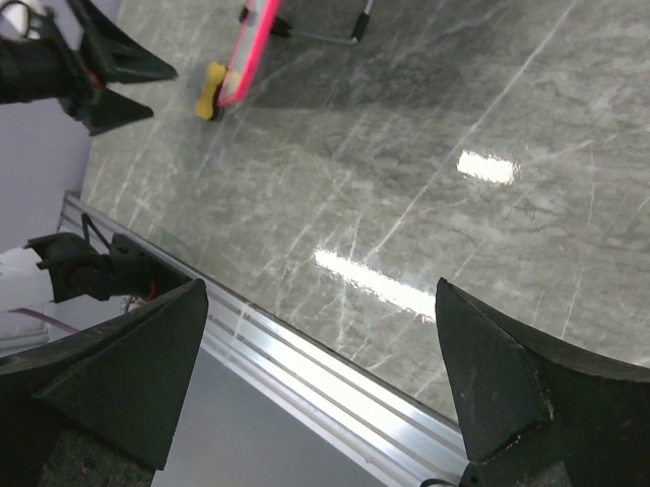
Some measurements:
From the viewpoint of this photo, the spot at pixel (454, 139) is 14.6in away.
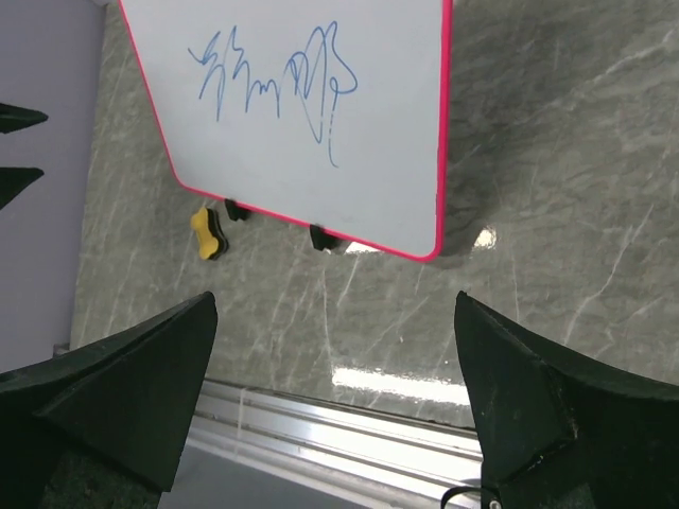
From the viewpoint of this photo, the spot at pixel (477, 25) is 16.4in away.
